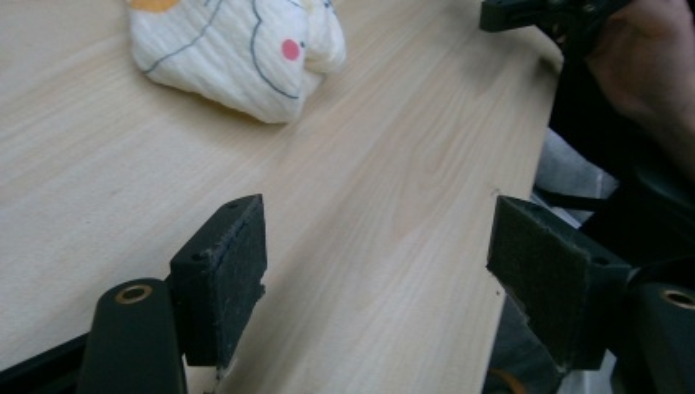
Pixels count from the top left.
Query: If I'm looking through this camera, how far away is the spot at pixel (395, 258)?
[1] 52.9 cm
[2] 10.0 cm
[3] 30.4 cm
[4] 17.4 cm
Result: [4]
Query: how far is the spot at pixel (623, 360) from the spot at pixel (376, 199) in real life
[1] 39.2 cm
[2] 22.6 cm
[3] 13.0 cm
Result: [3]
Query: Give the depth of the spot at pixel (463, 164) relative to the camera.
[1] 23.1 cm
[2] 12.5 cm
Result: [1]
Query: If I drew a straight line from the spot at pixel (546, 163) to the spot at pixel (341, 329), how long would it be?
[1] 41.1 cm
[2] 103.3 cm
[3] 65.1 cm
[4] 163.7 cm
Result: [4]
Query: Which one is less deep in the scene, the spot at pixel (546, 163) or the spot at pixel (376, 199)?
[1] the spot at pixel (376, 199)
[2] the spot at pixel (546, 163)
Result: [1]
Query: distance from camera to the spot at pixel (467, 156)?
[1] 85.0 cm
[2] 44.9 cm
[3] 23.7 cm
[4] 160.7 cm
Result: [3]
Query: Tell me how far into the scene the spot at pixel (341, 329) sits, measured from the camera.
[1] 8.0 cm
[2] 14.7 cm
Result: [2]
